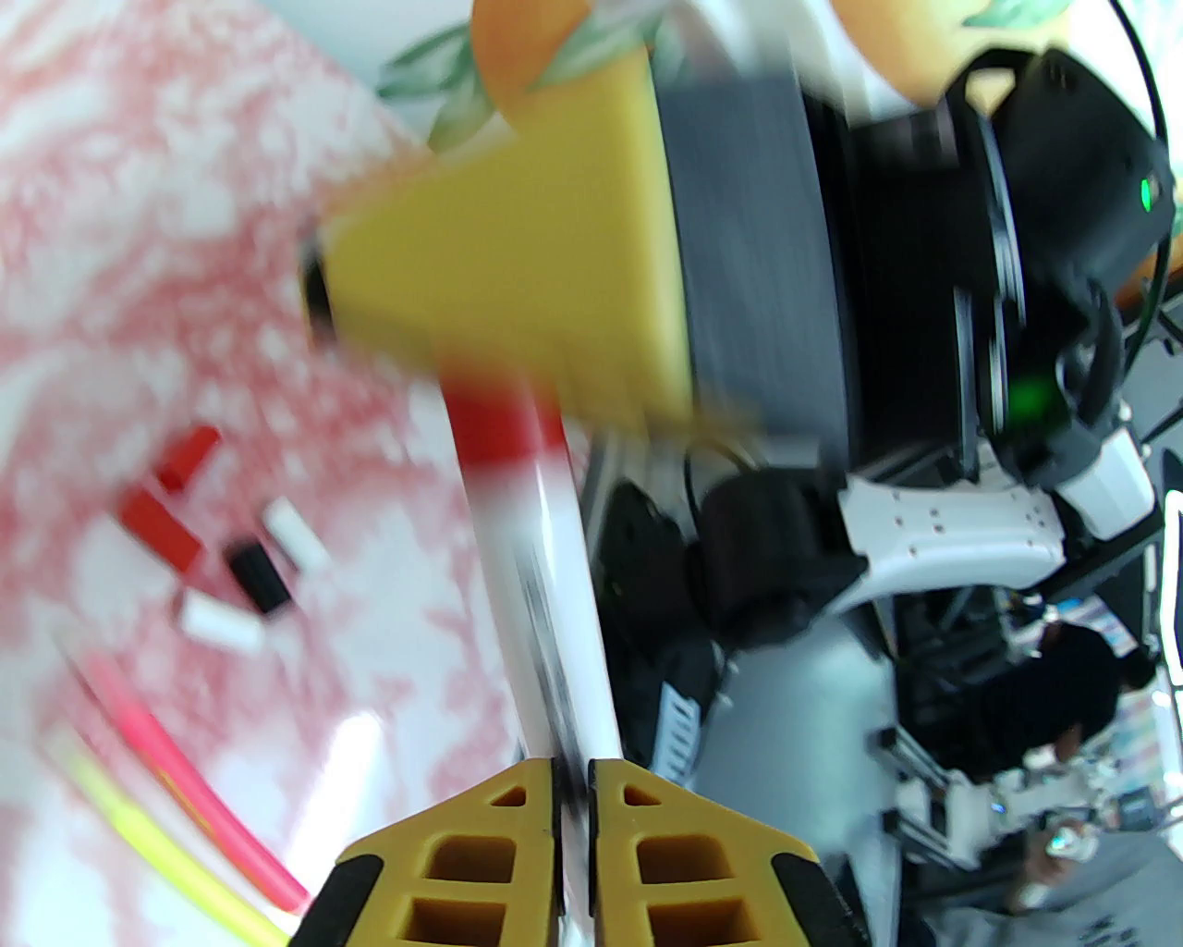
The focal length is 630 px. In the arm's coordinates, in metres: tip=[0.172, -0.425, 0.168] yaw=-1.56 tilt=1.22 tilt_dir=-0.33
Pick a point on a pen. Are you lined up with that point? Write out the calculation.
Pen: pixel (565, 572)
Going straight down, the gripper lands at: (247, 785)
Error right in the picture ≈ -0.016 m, ignoring height (the point only appears right of the landing spot because of the viewpoint)
Error up in the picture ≈ 0.021 m
Picture right, in the arm's axes = (cos(yaw), sin(yaw)) = (cos(-1.56), sin(-1.56)) = (0.011, -1.000)
Picture up, in the arm's axes = (-sin(yaw), cos(yaw)) = (1.000, 0.011)
Move = error right * picture right + error up * picture up = -0.016 * (0.011, -1.000) + 0.021 * (1.000, 0.011) = (0.021, 0.016) m
Target = tip + move = (0.172, -0.425) + (0.021, 0.016) = (0.193, -0.409) m
Length of the move = sqrt(0.021^2 + 0.016^2) = 0.026 m
Lined up (within 0.02 m)? 0.026 >= 0.02, so no
